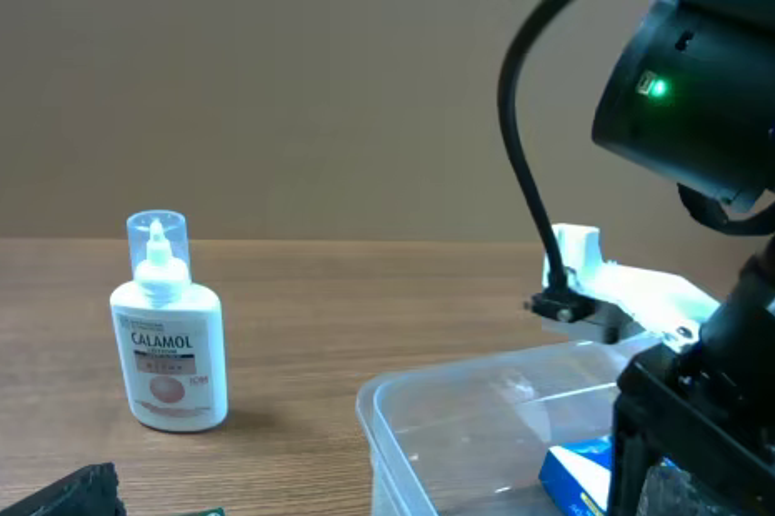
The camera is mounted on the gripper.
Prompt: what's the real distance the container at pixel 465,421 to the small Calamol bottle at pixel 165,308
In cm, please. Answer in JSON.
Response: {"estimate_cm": 17.4}

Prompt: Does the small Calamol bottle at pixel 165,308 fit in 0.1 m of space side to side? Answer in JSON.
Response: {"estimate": true}

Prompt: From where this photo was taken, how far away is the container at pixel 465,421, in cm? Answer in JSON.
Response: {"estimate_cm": 29.1}

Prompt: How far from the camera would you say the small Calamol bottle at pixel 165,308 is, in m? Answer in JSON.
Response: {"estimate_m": 0.294}

